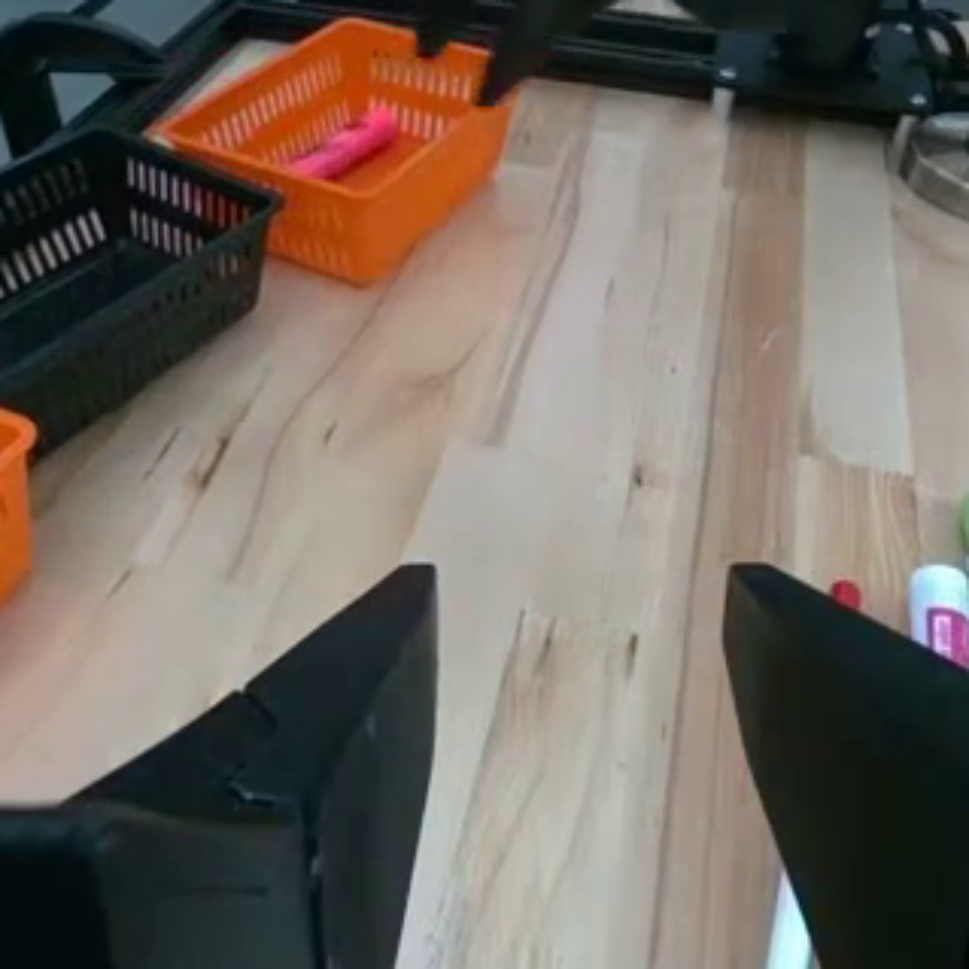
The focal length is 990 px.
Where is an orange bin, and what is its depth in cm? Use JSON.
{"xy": [405, 177], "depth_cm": 43.0}
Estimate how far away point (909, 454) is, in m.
0.382
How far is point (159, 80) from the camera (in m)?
0.545
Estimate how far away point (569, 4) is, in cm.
33.1
